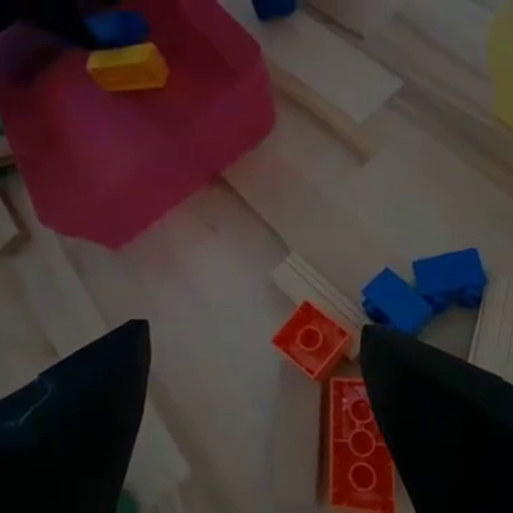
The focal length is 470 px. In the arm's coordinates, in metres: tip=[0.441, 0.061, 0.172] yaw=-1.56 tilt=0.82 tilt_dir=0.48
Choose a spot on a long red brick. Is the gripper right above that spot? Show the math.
Long red brick: pixel (362, 441)
Going straight down, the gripper lands at: (374, 390)
Error right in the picture ≈ -0.005 m
Error up in the picture ≈ -0.026 m
Picture right, in the arm's axes = (cos(yaw), sin(yaw)) = (cos(-1.56), sin(-1.56)) = (0.011, -1.000)
Picture up, in the arm's axes = (-sin(yaw), cos(yaw)) = (1.000, 0.011)
Move = error right · picture right + error up · picture up = -0.005 · (0.011, -1.000) + (-0.026) · (1.000, 0.011) = (-0.026, 0.005) m
New position = tip + move = (0.441, 0.061) + (-0.026, 0.005) = (0.415, 0.066) m
Length of the move = √((-0.026)² + 0.005²) = 0.026 m
Lined up (within 0.02 m)? 0.026 ≥ 0.02, so no
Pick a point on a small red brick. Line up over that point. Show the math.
Small red brick: pixel (314, 344)
Going straight down, the gripper lands at: (374, 390)
Error right in the picture ≈ -0.024 m
Error up in the picture ≈ 0.022 m
Picture right, in the arm's axes = (cos(yaw), sin(yaw)) = (cos(-1.56), sin(-1.56)) = (0.011, -1.000)
Picture up, in the arm's axes = (-sin(yaw), cos(yaw)) = (1.000, 0.011)
Move = error right · picture right + error up · picture up = -0.024 · (0.011, -1.000) + 0.022 · (1.000, 0.011) = (0.022, 0.024) m
New position = tip + move = (0.441, 0.061) + (0.022, 0.024) = (0.463, 0.085) m
Length of the move = √(0.022² + 0.024²) = 0.033 m
Lined up before moving (within 0.02 m)? 0.033 ≥ 0.02, so no
